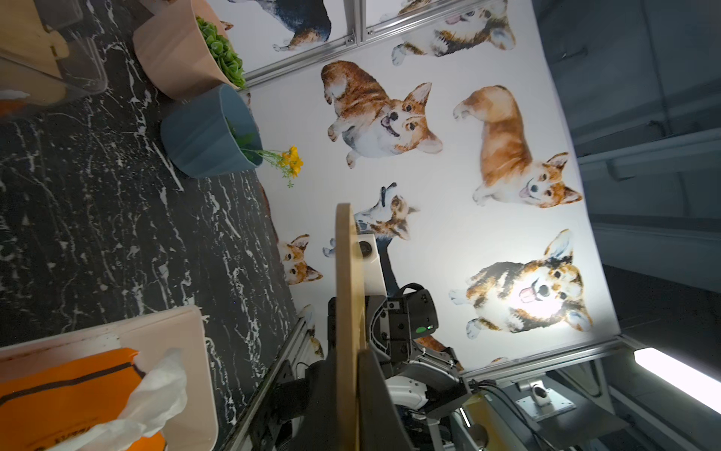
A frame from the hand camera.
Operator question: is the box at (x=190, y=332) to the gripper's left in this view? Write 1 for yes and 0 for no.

1

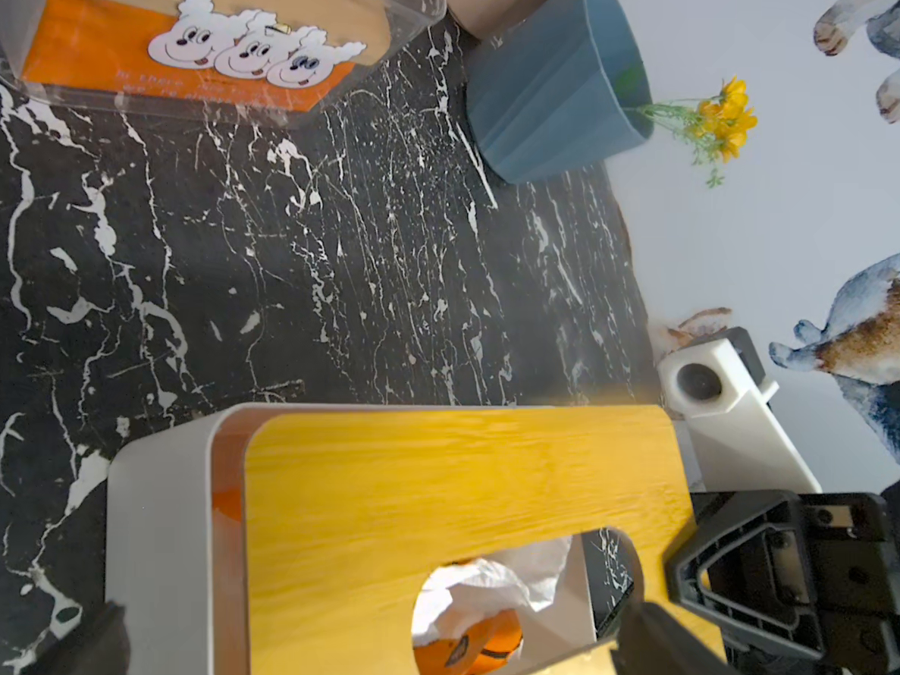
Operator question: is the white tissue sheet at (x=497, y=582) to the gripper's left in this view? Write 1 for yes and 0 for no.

0

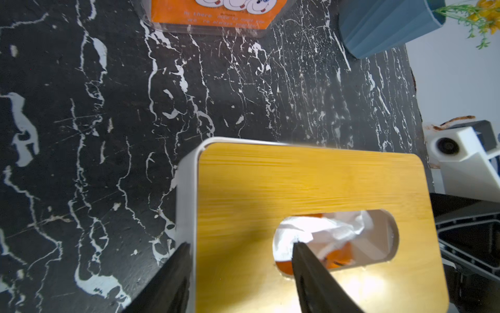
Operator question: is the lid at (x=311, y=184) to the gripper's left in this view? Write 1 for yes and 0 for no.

0

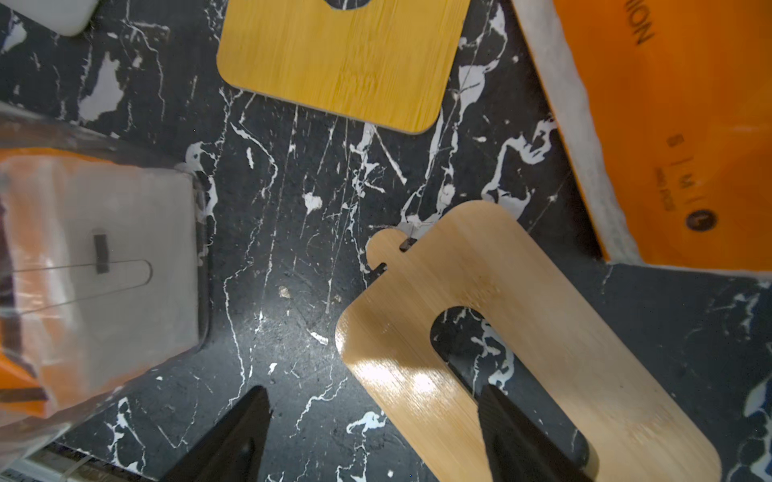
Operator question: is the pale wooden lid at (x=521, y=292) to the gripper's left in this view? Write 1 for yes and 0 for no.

0

